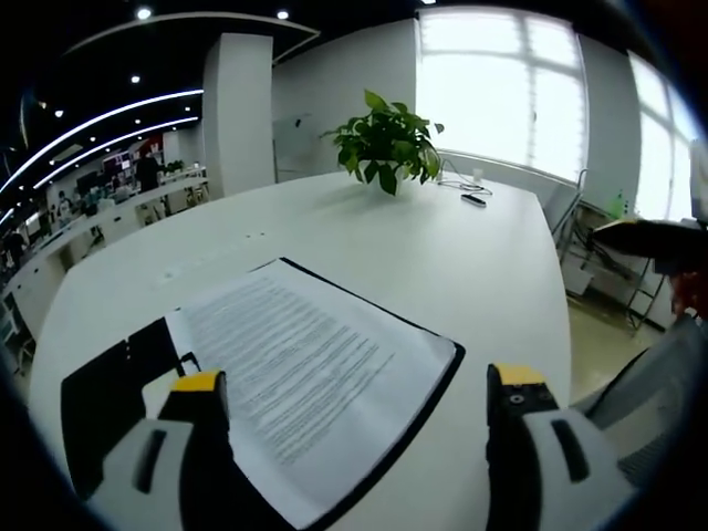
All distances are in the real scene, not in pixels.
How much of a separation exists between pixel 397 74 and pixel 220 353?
2791mm

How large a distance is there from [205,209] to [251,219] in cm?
33.0

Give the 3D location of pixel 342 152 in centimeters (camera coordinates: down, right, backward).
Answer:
(-39.4, -4.9, -74.5)

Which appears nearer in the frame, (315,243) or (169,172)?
(315,243)

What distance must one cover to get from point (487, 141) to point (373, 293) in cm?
219.5

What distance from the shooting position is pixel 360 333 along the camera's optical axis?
0.744ft

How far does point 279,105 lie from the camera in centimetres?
300.8

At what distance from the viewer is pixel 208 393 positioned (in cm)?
7.1

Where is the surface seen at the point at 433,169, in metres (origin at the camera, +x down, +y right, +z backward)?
(-0.348, 0.280, -0.770)

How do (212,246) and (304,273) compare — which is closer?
(304,273)

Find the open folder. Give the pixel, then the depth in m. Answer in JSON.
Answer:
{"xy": [289, 345], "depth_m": 0.212}

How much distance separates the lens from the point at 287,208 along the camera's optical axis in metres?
0.666

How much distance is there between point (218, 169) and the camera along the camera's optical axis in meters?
2.150

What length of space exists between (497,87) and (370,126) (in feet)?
6.059

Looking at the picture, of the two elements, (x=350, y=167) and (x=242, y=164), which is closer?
(x=350, y=167)

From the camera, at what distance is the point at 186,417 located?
0.053 metres

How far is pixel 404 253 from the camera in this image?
40.6cm

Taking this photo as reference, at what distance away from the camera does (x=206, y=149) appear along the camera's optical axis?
2204 mm
